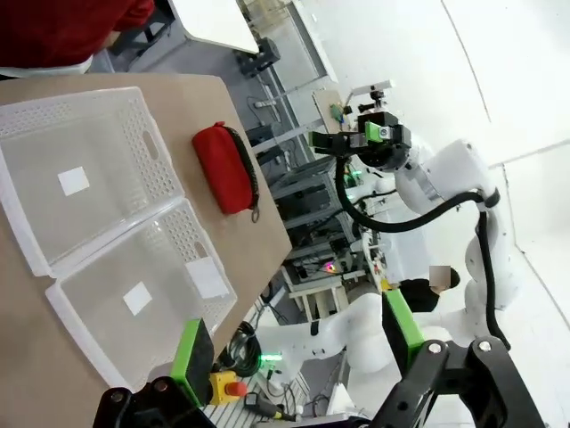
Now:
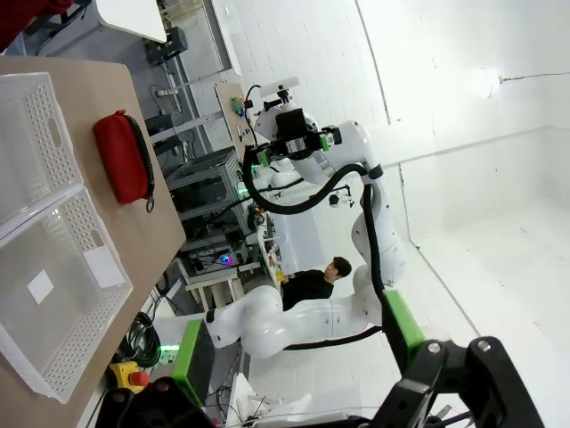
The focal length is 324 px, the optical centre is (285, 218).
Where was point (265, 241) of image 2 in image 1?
[370, 248]
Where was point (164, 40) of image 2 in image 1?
[255, 51]
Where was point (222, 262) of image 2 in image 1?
[326, 270]
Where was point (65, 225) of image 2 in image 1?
[166, 237]
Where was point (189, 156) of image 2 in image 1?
[291, 165]
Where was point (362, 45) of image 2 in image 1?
[453, 42]
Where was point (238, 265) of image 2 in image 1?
[342, 273]
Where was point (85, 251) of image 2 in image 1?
[187, 262]
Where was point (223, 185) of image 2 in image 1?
[326, 193]
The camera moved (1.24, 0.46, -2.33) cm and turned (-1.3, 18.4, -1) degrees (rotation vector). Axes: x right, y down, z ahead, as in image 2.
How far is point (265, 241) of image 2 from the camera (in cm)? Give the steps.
Match in image 1: (370, 248)
Lens distortion: small
Corrected for the turn = (370, 248) rotated by (1.3, -18.4, 1) degrees = (264, 240)
Shift in x = 264 − 265 = -1 px, too small to triangulate
Estimated depth ≈ 275.5 cm
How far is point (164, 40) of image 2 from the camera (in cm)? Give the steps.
Match in image 1: (255, 51)
Lens distortion: too large to triangulate
Estimated depth ≈ 118.1 cm
